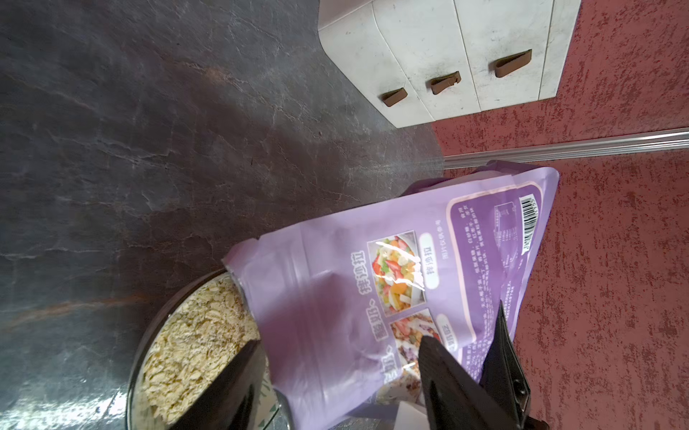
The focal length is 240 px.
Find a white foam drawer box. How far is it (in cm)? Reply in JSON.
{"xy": [436, 58], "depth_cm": 30.3}
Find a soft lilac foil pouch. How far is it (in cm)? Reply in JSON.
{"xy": [450, 240], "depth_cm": 14.4}
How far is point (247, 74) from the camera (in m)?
0.224
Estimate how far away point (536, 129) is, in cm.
67.8
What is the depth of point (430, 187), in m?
0.158
